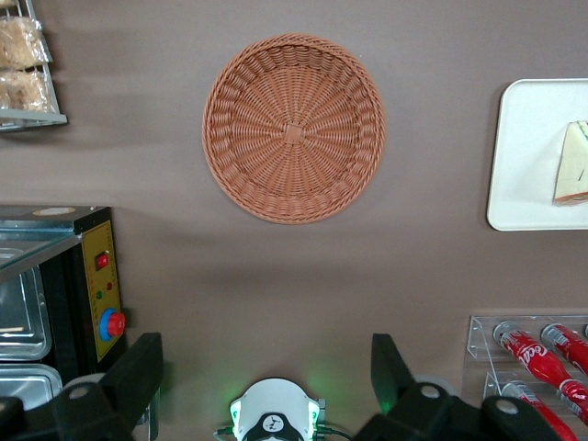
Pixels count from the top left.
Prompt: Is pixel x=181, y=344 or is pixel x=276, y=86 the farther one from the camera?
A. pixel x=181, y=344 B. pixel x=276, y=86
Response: A

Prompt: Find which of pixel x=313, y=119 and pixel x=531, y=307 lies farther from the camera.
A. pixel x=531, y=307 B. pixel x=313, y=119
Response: A

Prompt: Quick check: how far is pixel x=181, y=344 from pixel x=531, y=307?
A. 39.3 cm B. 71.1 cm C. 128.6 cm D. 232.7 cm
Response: B

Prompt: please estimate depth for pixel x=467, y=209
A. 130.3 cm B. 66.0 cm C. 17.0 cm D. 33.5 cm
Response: B

